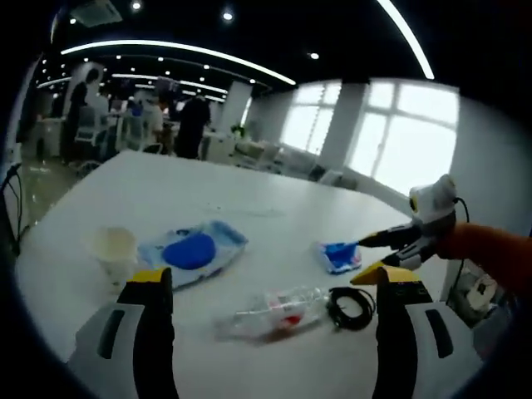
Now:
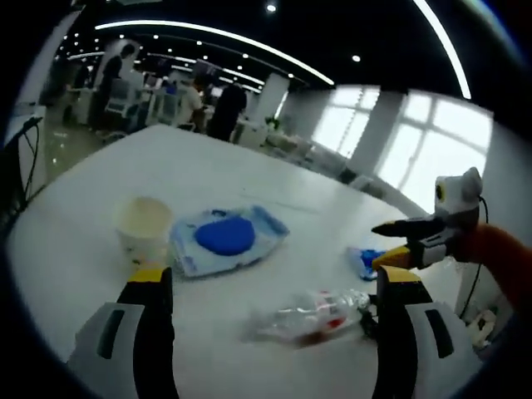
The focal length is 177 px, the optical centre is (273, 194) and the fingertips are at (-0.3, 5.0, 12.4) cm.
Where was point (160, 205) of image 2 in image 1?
[127, 233]
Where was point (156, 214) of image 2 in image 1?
[125, 241]
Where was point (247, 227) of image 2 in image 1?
[208, 241]
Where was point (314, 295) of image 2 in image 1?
[268, 296]
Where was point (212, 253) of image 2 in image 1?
[178, 269]
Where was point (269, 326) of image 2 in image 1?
[232, 327]
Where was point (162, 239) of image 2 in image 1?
[132, 262]
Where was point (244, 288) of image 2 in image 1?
[208, 295]
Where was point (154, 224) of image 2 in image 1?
[122, 250]
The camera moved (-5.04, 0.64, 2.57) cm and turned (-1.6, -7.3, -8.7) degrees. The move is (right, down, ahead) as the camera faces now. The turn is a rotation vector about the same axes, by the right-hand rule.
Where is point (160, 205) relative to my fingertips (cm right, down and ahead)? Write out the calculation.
Same point in image 1: (127, 233)
Lens distortion: too large to triangulate
Depth ≈ 16.9 cm
Right of the camera ≈ -12.7 cm
Down from the camera ≈ 1.3 cm
From the fingertips = (right, down, depth) − fingertips = (-12.7, 1.3, 16.9) − (-0.3, 5.0, 12.4) = (-12.4, -3.7, 4.5) cm
Would closing now pinch that exact spot? no
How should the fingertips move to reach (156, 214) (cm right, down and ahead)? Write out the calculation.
Same point in image 1: (125, 241)
Lens distortion: too large to triangulate
Depth ≈ 15.7 cm
Right of the camera ≈ -12.4 cm
Down from the camera ≈ 2.1 cm
From the fingertips = (right, down, depth) − fingertips = (-12.4, 2.1, 15.7) − (-0.3, 5.0, 12.4) = (-12.1, -2.9, 3.3) cm
Would closing now pinch that exact spot? no
